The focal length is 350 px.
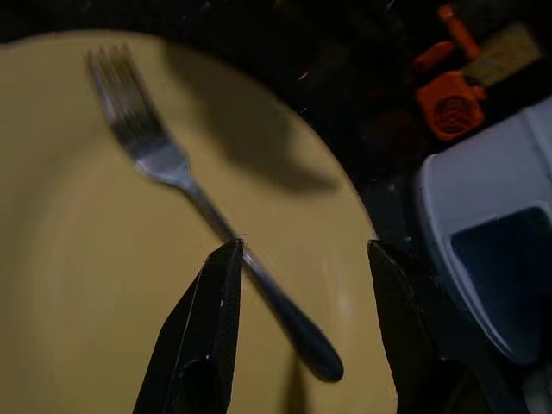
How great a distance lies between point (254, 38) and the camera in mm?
259

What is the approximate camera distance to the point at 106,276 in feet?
0.396

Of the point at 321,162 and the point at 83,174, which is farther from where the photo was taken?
the point at 321,162

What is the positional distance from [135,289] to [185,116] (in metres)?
0.082

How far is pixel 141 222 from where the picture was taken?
0.451 ft

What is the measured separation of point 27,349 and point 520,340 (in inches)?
14.18

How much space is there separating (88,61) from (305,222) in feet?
0.421

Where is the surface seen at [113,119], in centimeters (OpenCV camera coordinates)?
(-6.5, -3.2, 14.2)

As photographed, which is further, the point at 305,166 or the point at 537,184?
the point at 537,184

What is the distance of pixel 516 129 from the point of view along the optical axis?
31.9 centimetres

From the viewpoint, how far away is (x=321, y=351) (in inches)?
6.29

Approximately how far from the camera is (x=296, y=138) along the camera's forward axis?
0.206m

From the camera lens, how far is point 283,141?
0.661 feet

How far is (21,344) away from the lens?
0.321ft

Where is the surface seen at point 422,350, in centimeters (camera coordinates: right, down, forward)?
(2.9, 3.0, 7.0)

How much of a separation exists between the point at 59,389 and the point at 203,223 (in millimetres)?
77

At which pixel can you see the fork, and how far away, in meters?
(199, 202), 0.156 meters

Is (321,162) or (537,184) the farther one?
(537,184)
